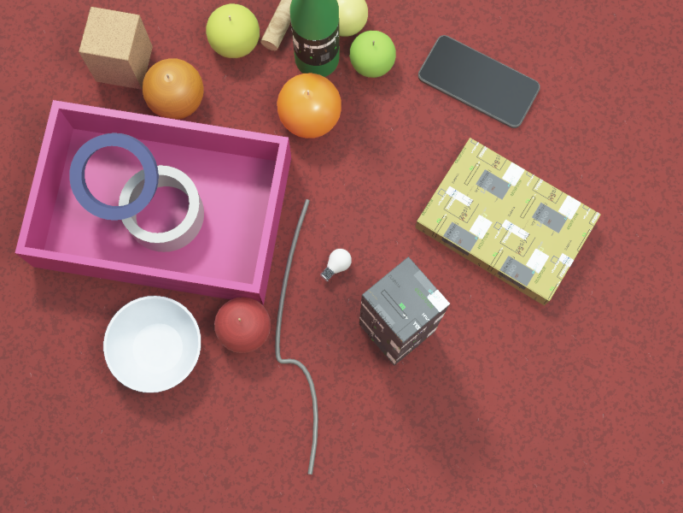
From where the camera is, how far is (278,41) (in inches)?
53.55

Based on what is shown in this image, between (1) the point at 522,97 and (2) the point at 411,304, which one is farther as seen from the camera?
(1) the point at 522,97

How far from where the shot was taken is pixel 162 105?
4.257 feet

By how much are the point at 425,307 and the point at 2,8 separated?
2.419 ft

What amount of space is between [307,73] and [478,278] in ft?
1.12

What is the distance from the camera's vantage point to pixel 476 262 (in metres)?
1.30

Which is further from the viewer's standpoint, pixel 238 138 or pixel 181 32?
pixel 181 32

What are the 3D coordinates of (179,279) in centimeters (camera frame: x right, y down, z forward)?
(-19.4, 2.7, 122.7)

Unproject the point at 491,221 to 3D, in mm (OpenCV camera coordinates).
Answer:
(189, -45, 1288)

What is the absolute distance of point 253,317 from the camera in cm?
123.1

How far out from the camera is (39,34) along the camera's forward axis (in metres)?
1.38

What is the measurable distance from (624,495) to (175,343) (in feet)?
1.91

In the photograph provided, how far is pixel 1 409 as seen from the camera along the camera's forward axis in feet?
4.15

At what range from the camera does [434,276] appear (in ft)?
4.28

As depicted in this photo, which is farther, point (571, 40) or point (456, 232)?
point (571, 40)

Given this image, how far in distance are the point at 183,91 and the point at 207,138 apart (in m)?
0.07

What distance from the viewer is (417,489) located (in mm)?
1242
